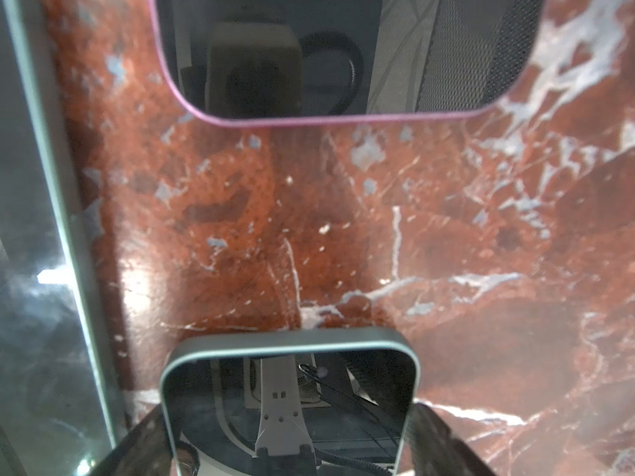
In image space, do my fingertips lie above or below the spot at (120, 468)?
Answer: above
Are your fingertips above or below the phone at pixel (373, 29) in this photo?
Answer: below
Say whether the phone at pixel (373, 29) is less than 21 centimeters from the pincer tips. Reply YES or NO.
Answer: YES
